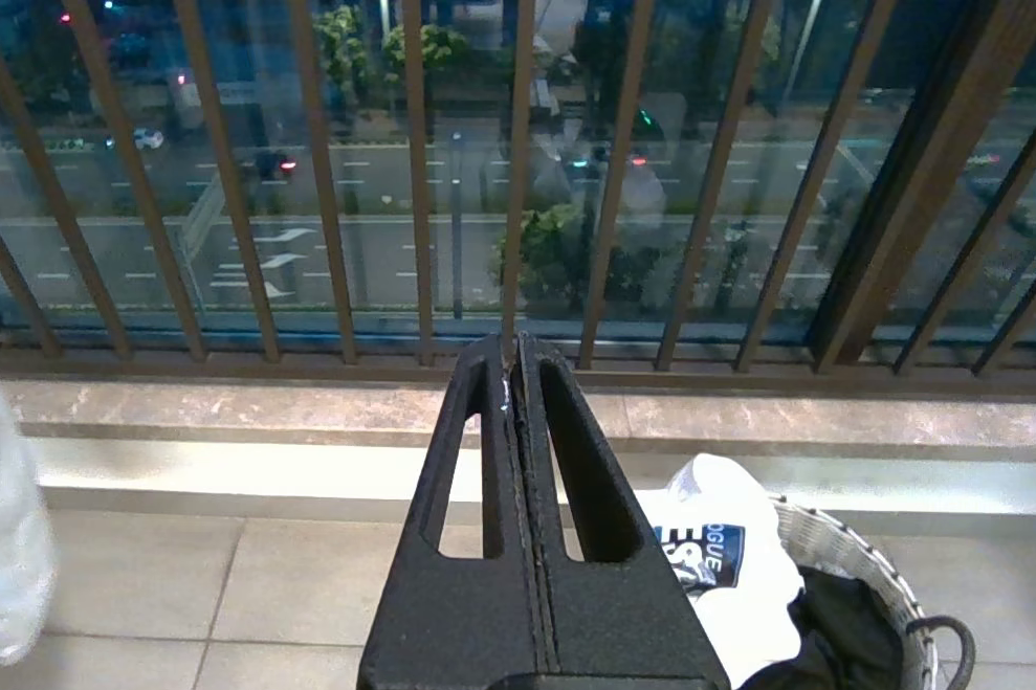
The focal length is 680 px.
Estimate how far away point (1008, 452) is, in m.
1.06
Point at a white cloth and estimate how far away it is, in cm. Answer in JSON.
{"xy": [709, 514], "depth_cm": 81.5}
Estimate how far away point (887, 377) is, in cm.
108.7
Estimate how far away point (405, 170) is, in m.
0.90
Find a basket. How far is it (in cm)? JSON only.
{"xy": [820, 542], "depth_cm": 91.1}
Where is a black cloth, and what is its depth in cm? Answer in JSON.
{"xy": [830, 689], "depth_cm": 76.5}
